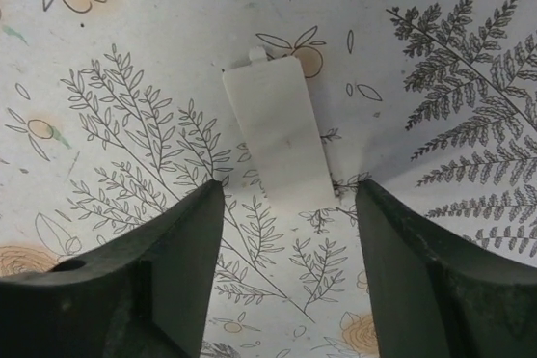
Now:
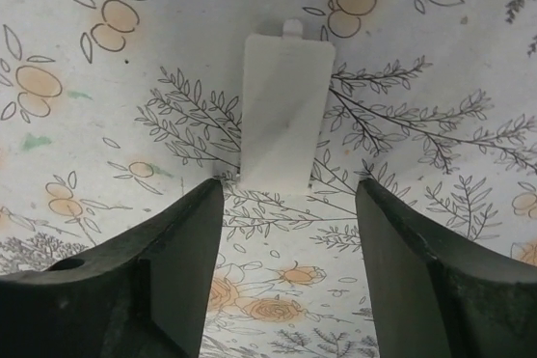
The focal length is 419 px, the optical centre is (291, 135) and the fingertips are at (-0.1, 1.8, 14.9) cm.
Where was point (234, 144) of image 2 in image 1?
[147, 139]
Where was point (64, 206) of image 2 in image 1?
out of view
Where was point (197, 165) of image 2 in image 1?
[100, 146]
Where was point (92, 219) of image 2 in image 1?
out of view
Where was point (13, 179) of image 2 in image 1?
out of view
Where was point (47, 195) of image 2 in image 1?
out of view
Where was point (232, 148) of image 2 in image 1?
[143, 142]
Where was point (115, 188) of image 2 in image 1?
[0, 137]
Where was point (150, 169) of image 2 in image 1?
[51, 132]
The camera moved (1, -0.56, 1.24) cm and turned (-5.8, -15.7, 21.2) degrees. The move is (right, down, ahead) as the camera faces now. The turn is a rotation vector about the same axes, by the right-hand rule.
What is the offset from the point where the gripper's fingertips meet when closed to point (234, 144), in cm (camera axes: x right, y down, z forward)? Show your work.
Same point in image 1: (147, 139)
Lens distortion: small
With the camera's turn undone = (147, 139) rotated by (5.8, 15.7, -21.2) degrees = (268, 127)
Shift in x = 268 - 234 = 34 px
Pixels from centre = 268 - 291 = -23 px
Depth = (focal length · move right - pixels from centre · move ahead) / shift = (419 · 1 - (-23) · 1.24) / 34 = (419 - (-28.52)) / 34 = 447.52 / 34 = 13.2 cm
Right of the camera = (x - centre x) · depth / focal length = (234 - 291) · 13.2 / 419 = -1.8 cm
Down from the camera = (y - centre y) · depth / focal length = (144 - 135) · 13.2 / 419 = 0.3 cm
Offset = (right, down, depth) - fingertips = (-1.8, 0.3, 13.2) - (-0.1, 1.8, 14.9) = (-1.7, -1.5, -1.7) cm
Between the fingers? no
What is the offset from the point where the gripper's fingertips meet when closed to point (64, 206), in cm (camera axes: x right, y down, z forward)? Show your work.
Same point in image 1: out of view, so can't triangulate
Estimated depth ≈ 16.2 cm
Right of the camera = (x - centre x) · depth / focal length = (64 - 291) · 16.2 / 419 = -8.8 cm
Down from the camera = (y - centre y) · depth / focal length = (206 - 135) · 16.2 / 419 = 2.7 cm
Offset = (right, down, depth) - fingertips = (-8.8, 2.7, 16.2) - (-0.1, 1.8, 14.9) = (-8.7, 0.9, 1.3) cm
Between the fingers? no
